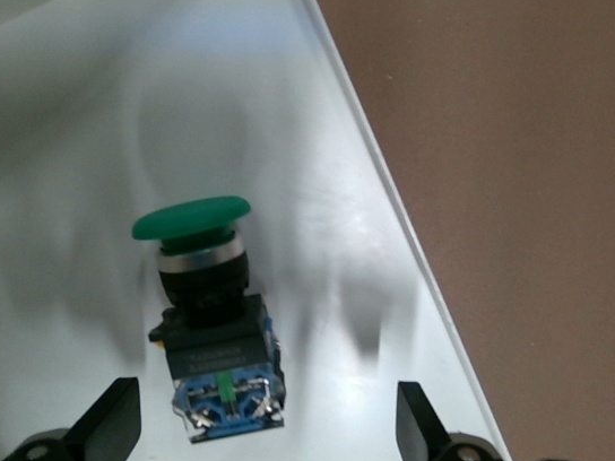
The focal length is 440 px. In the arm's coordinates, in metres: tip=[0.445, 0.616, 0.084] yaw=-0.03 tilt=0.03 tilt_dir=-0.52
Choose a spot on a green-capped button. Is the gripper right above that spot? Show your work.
Green-capped button: pixel (191, 225)
Spot straight below the gripper: (272, 391)
Gap right in the picture ≈ -0.024 m
Gap up in the picture ≈ 0.064 m
Picture right, in the arm's axes = (cos(yaw), sin(yaw)) = (cos(-0.03), sin(-0.03)) = (1.000, -0.030)
Picture up, in the arm's axes = (-sin(yaw), cos(yaw)) = (0.030, 1.000)
Move = gap right × picture right + gap up × picture up = -0.024 × (1.000, -0.030) + 0.064 × (0.030, 1.000) = (-0.022, 0.065) m
Goal = tip + move = (0.445, 0.616) + (-0.022, 0.065) = (0.423, 0.681) m
Distance to move = √((-0.022)² + 0.065²) = 0.069 m
Lined up (within 0.02 m)? 0.069 ≥ 0.02, so no
